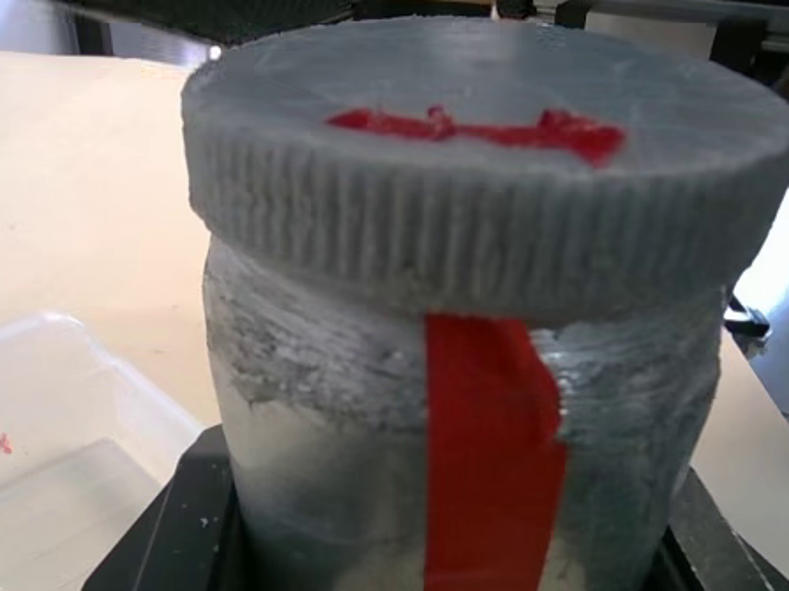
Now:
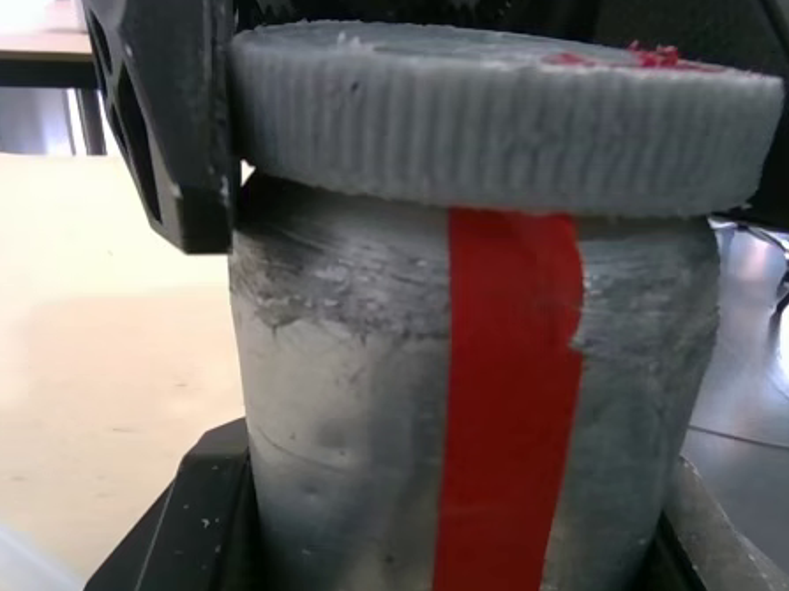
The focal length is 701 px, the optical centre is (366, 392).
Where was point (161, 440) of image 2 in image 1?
hidden
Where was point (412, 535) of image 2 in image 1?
moved
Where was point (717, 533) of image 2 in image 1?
on the gripper
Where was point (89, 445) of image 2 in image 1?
hidden
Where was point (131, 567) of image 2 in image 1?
on the gripper
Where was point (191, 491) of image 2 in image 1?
on the gripper
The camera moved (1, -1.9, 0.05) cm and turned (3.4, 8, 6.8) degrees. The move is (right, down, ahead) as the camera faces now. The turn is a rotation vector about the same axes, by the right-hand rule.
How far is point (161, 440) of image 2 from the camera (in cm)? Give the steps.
In image 1: hidden, so can't triangulate
Depth by eye ~ 24.3 cm
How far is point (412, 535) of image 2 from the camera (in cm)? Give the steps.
In image 1: it moved, so can't triangulate
Depth by eye ~ 6.0 cm
